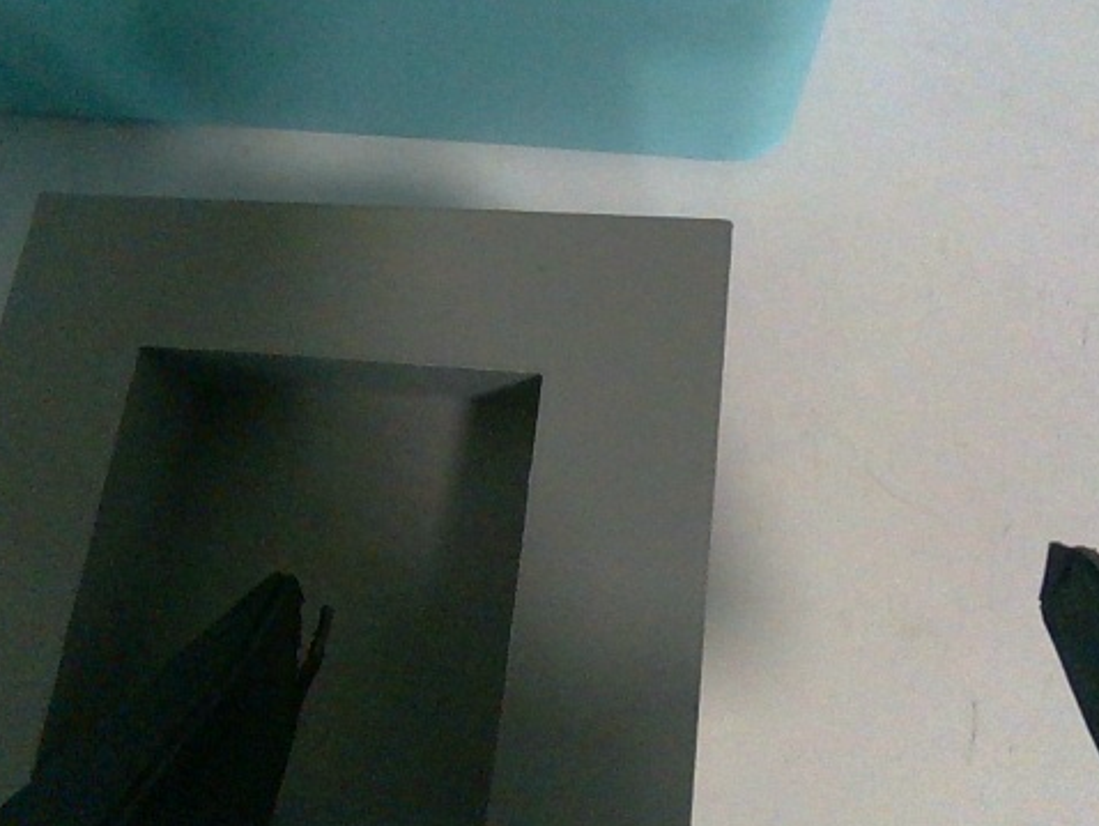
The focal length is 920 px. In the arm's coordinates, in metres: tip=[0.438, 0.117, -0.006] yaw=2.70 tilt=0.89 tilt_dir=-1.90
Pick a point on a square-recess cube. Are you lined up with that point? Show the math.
Square-recess cube: pixel (619, 507)
Spot straight below the gripper: (633, 582)
Error right in the image ~ -0.001 m
Error up in the image ~ 0.007 m
Image right, in the arm's axes = (cos(yaw), sin(yaw)) = (cos(2.70), sin(2.70)) = (-0.904, 0.427)
Image up, in the arm's axes = (-sin(yaw), cos(yaw)) = (-0.427, -0.904)
Move = error right * image right + error up * image up = -0.001 * (-0.904, 0.427) + 0.007 * (-0.427, -0.904) = (-0.002, -0.007) m
Target = tip + move = (0.438, 0.117) + (-0.002, -0.007) = (0.436, 0.110) m
Length of the move = sqrt((-0.002)**2 + (-0.007)**2) = 0.007 m
Lined up (within 0.02 m)? 0.007 < 0.02, so yes
